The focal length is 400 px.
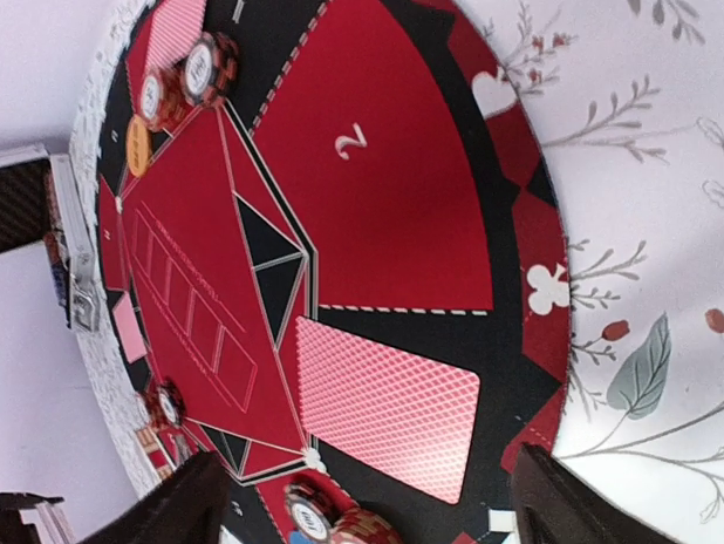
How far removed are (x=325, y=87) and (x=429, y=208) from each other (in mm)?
66

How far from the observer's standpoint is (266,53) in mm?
163

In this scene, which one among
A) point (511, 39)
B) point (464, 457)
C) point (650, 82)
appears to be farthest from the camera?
point (464, 457)

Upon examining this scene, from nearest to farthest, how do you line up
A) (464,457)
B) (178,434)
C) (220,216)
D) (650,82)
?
(650,82)
(464,457)
(220,216)
(178,434)

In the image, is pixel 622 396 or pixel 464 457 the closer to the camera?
pixel 622 396

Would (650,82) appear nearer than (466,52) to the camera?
Yes

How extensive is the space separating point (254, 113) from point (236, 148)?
0.073 feet

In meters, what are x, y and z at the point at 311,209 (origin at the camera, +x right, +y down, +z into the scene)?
(-0.021, -0.026, 0.162)

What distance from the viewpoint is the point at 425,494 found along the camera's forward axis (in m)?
0.151

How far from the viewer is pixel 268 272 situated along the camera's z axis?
0.615 feet

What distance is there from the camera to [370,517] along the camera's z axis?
0.171m

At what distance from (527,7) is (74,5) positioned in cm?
47.3

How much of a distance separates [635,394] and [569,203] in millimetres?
60

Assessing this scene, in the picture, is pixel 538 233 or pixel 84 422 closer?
pixel 538 233

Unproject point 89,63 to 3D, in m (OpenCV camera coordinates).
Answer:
(-0.350, -0.266, 0.382)

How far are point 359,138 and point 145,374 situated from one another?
345 mm

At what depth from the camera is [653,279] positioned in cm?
8.8

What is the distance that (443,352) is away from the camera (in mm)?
134

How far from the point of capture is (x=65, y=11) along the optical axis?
29.4 cm

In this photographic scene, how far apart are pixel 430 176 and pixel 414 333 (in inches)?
2.16

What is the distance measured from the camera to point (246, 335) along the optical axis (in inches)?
8.33

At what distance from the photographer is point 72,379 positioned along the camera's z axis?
697 millimetres

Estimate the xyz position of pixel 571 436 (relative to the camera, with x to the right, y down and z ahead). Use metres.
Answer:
(0.067, 0.053, 0.110)
